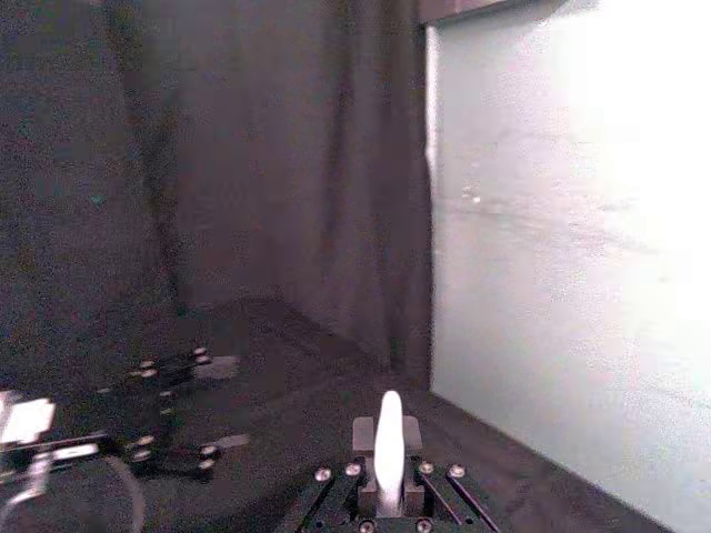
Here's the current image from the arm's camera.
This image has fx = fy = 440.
Which is closer to the camera if you compare the point at (559, 358) and the point at (297, 284)?
=> The point at (559, 358) is the nearer one.
What's the 3D distance the point at (668, 97) to the point at (119, 444)? (Unit: meters)
=> ~0.679m
Is it the point at (513, 444) or the point at (179, 81) that's farther from the camera?
=> Probably the point at (179, 81).
Taking depth into account, what's the distance between the point at (513, 444) and the point at (508, 134)? (Unit: meters)
=> approx 0.489m
Give me the depth of the point at (668, 97). (Unit: meters)
=> I'd say 0.532m.
Now find how far the point at (179, 81) is from the point at (559, 358). (Unit: meters)
=> It's about 0.753m.
So how far away from us is the point at (508, 134) in this picture? (Unit: meters)
=> Somewhere near 0.709m.
Is it more than 0.5m from the camera to the point at (119, 444)? Write 1 for yes and 0 for no.
=> 0
